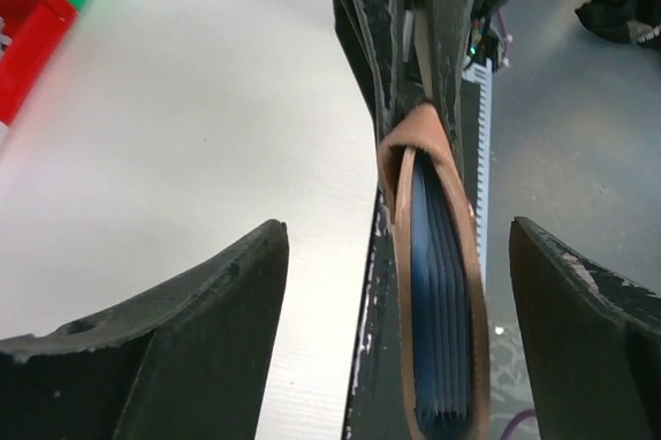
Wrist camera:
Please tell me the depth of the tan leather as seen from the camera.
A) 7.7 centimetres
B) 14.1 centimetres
B)
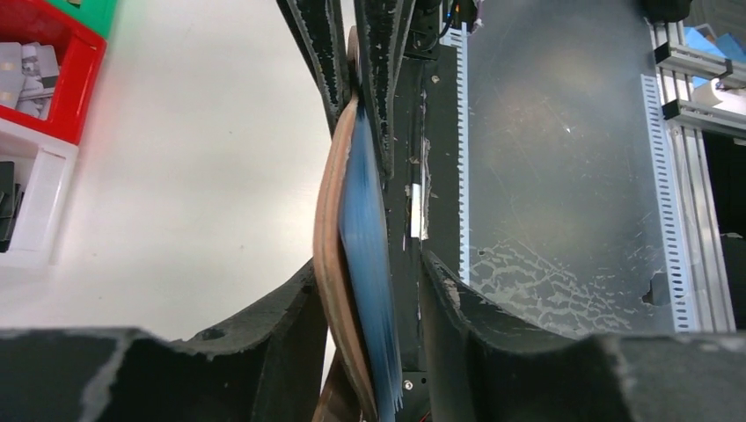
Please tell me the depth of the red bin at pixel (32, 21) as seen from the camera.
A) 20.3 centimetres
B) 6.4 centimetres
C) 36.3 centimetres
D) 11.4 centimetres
C)
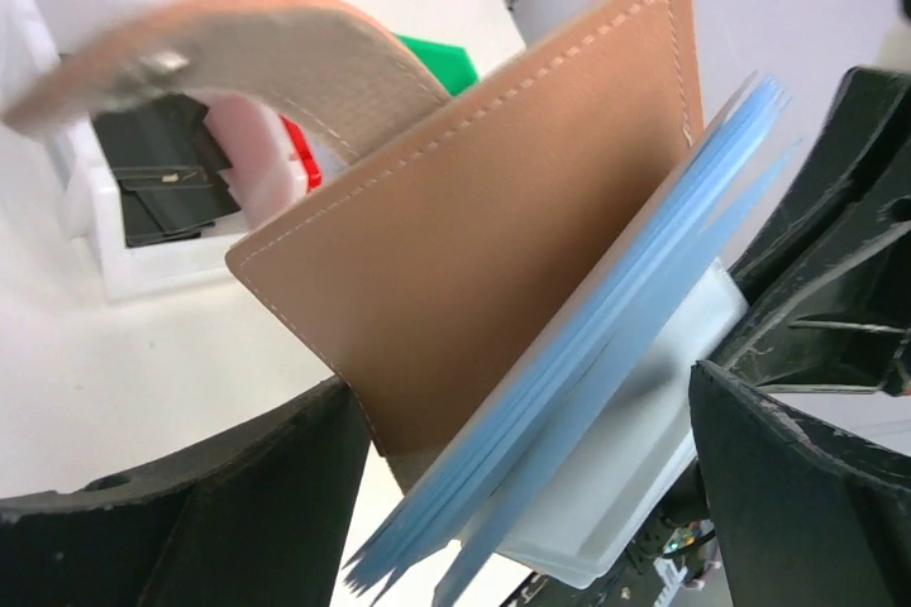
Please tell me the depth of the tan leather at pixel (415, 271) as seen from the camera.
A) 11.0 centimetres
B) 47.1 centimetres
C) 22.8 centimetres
A)
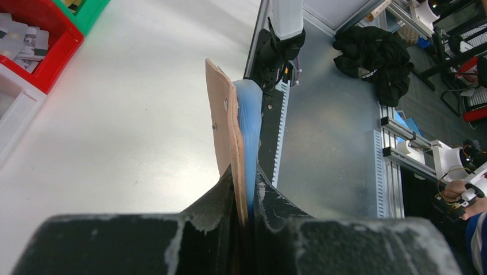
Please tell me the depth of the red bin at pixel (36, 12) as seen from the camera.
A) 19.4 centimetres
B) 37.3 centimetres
B)
